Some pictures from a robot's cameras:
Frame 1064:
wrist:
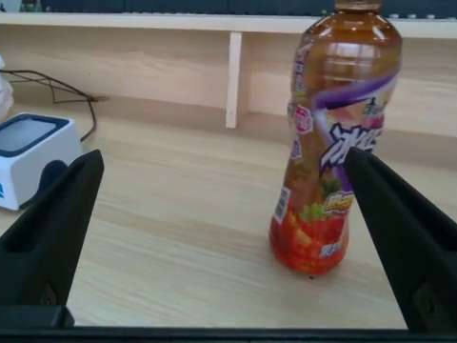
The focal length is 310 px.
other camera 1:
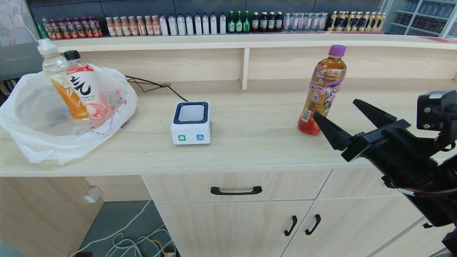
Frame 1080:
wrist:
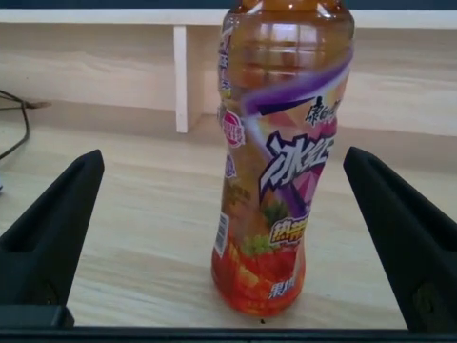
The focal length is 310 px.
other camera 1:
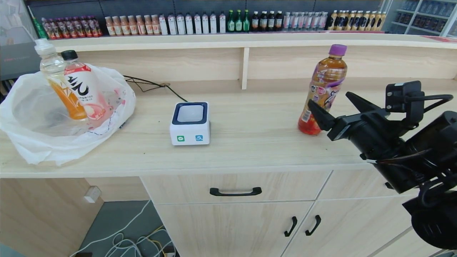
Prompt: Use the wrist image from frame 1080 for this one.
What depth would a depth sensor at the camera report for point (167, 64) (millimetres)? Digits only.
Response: 565

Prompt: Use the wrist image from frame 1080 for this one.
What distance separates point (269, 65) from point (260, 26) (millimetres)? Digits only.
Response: 15

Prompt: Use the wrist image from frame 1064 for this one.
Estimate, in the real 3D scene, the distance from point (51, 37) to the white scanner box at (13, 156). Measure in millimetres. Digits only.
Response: 550

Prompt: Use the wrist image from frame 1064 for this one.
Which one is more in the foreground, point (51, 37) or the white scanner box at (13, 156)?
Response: white scanner box at (13, 156)

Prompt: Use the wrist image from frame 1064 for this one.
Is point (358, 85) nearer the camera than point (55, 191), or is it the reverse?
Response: point (55, 191)

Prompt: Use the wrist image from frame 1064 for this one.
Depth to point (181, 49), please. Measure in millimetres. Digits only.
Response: 641

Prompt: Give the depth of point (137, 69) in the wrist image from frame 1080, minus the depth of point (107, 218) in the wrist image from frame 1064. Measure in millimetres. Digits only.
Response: 260

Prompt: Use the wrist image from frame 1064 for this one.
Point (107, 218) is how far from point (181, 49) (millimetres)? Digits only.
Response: 437

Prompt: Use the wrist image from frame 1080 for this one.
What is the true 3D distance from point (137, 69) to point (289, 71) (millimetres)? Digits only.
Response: 526

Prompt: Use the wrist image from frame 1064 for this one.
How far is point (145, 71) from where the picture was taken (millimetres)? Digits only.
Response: 688

